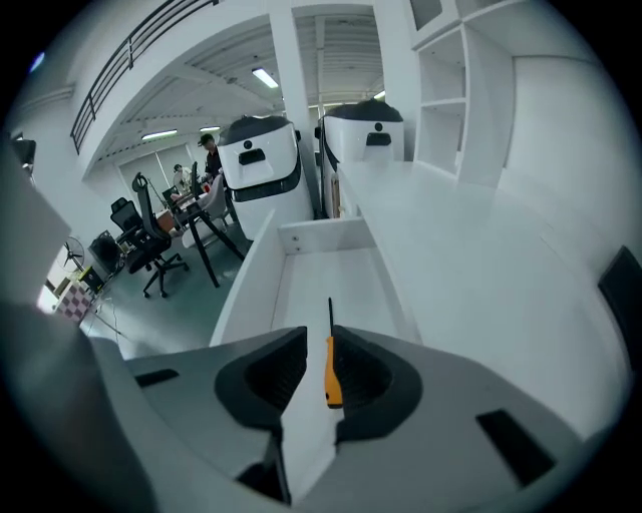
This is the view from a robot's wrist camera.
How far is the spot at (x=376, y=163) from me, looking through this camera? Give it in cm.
54.0 centimeters
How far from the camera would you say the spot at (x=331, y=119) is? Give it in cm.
76.1 centimeters
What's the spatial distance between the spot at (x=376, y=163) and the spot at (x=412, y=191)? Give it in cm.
32.6 centimeters
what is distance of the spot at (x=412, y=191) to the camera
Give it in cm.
30.3 centimeters
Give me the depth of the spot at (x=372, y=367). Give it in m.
0.066 meters
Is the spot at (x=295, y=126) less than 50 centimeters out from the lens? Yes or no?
no
